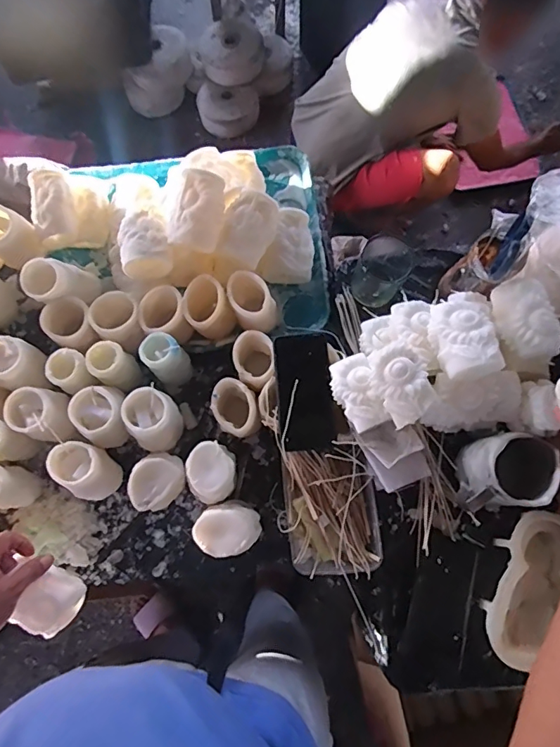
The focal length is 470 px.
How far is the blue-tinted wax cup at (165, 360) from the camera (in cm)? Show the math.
Edges: (146, 336), (187, 382)
True size ~ 9.0 cm
Apparent size = sqrt((187 - 146)**2 + (382 - 336)**2) = 62 px
Distance = focal length * true size / apparent size = 470 * 9.0 / 62 = 68.2 cm
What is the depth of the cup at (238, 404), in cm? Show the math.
Edges: (234, 378), (235, 436)
True size ~ 8.4 cm
Apparent size = sqrt((235 - 234)**2 + (436 - 378)**2) = 58 px
Distance = focal length * true size / apparent size = 470 * 8.4 / 58 = 68.1 cm
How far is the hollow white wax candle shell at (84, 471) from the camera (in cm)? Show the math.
Edges: (54, 446), (116, 491)
True size ~ 10.5 cm
Apparent size = sqrt((116 - 54)**2 + (491 - 446)**2) = 77 px
Distance = focal length * true size / apparent size = 470 * 10.5 / 77 = 64.1 cm
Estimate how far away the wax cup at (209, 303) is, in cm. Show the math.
Edges: (194, 278), (220, 340)
True size ~ 10.0 cm
Apparent size = sqrt((220 - 194)**2 + (340 - 278)**2) = 67 px
Distance = focal length * true size / apparent size = 470 * 10.0 / 67 = 70.1 cm
